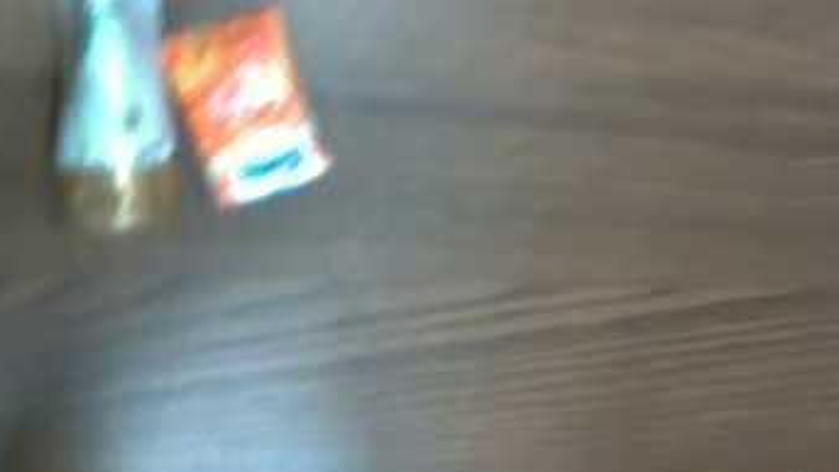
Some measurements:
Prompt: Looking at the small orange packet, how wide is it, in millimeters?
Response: ~49 mm

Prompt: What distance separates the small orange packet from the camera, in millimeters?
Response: ~333 mm

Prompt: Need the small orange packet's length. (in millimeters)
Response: ~74 mm

